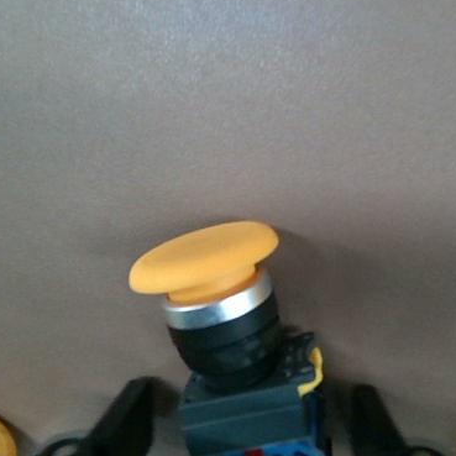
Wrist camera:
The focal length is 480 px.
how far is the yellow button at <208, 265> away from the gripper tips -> 7.2 cm
